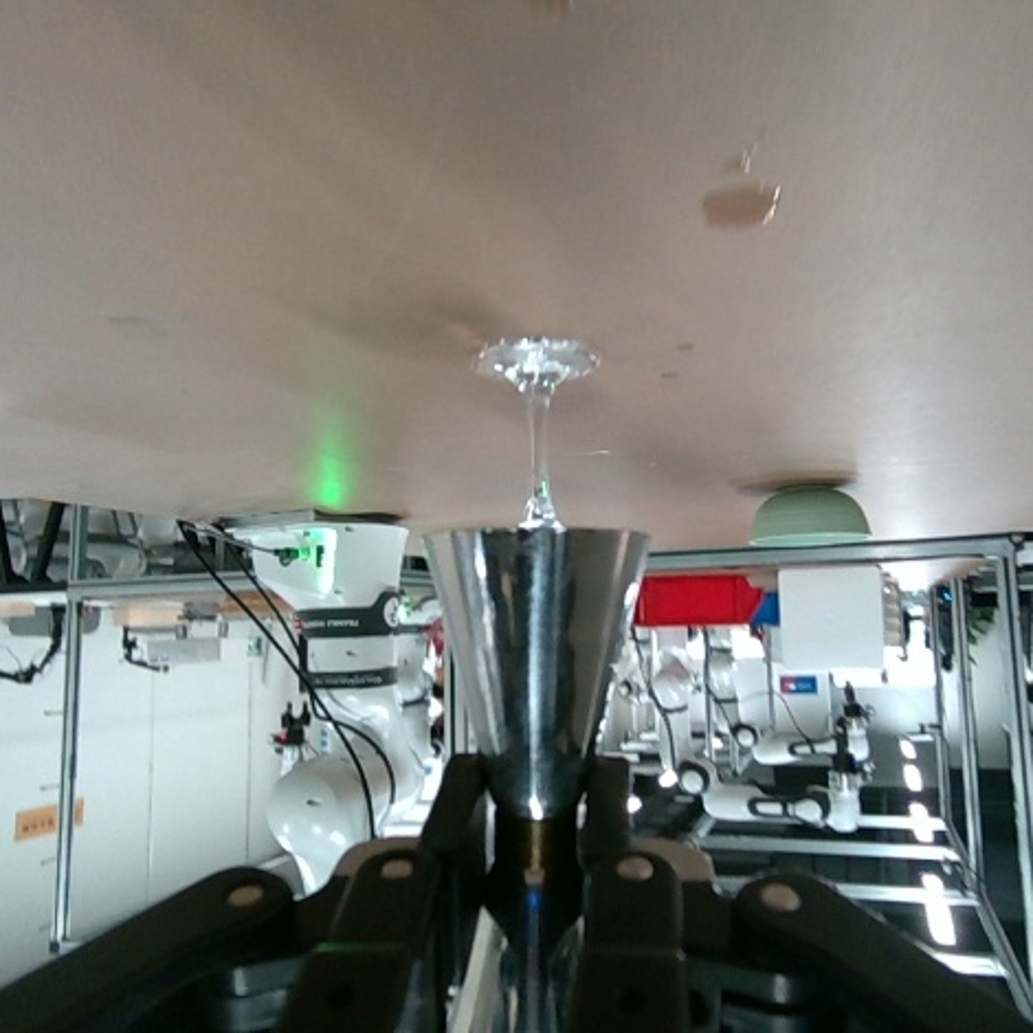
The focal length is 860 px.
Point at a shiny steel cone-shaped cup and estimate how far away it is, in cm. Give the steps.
Position in the image: (535, 603)
Edges: (537, 530), (537, 818)
Size in pixels = 818 - 530 = 288 px
Real size ≈ 4.9 cm
Depth = focal length * real size / size in pixels = 860 * 4.9 / 288 = 14.6 cm
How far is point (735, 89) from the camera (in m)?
0.229
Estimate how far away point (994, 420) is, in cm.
64.6
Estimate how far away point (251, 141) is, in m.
0.245
